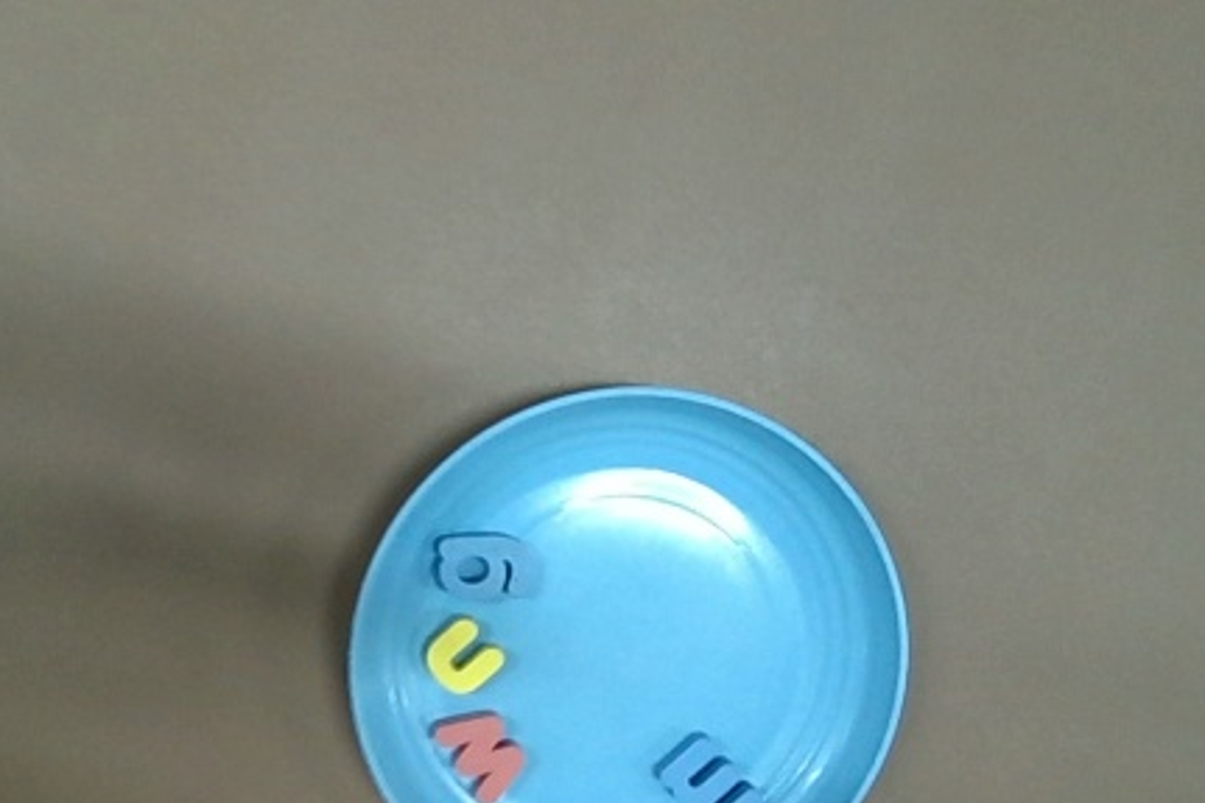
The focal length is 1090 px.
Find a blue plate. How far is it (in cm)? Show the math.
Pixel: (630, 658)
Opposite edges: (377, 783), (880, 531)
Span in the image = √((880 - 377)² + (783 - 531)²) = 563 px
True span ≈ 19.5 cm
Depth = focal length · true span / span in the image = 1090 · 19.5 / 563 = 37.8 cm
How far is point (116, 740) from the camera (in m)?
0.40
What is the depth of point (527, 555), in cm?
38.5
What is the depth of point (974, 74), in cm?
37.3
